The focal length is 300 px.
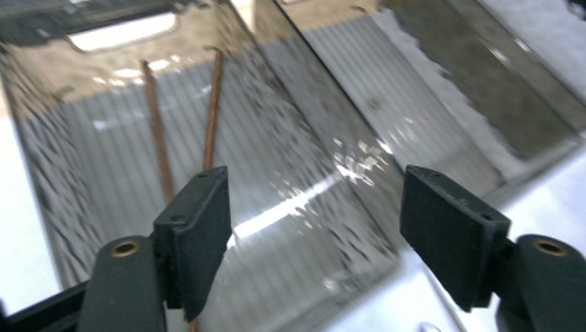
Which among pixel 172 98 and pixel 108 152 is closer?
pixel 108 152

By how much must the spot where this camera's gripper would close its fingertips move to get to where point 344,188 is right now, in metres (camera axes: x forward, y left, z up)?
(0.074, -0.023, -0.007)

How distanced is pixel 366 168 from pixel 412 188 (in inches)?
5.01

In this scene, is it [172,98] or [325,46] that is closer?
[172,98]

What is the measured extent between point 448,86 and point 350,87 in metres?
0.101

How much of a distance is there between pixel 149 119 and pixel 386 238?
0.214 meters

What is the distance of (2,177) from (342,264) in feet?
0.868

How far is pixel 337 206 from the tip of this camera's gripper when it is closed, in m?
0.098

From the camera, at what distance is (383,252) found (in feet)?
0.577

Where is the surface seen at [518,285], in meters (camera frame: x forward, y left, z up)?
(0.057, -0.044, -0.023)

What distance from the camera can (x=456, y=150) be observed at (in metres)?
0.296

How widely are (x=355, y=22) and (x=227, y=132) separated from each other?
21.0 centimetres

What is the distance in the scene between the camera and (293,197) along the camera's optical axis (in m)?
0.249

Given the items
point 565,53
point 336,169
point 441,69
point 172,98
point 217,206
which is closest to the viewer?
point 217,206

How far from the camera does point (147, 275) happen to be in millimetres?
57

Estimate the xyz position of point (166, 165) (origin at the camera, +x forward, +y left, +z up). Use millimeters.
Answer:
(244, 103, 1)

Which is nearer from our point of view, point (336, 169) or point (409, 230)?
point (409, 230)

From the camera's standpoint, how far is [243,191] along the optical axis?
0.245 metres

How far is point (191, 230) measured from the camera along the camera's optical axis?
6.7 cm

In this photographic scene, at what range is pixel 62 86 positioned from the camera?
25.5cm

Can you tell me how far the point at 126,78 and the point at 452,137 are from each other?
12.56 inches

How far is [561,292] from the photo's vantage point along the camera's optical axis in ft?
0.170

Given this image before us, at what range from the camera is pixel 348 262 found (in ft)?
0.770

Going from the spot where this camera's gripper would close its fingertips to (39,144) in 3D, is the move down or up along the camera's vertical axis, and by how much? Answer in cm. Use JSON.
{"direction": "up", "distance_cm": 2.0}

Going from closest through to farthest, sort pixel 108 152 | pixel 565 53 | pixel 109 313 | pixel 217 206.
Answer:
1. pixel 109 313
2. pixel 217 206
3. pixel 108 152
4. pixel 565 53

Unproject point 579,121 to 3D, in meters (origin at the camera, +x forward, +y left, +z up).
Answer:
(0.248, -0.239, 0.038)

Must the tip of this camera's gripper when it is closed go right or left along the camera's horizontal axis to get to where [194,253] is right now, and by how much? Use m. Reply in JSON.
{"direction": "left", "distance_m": 0.032}
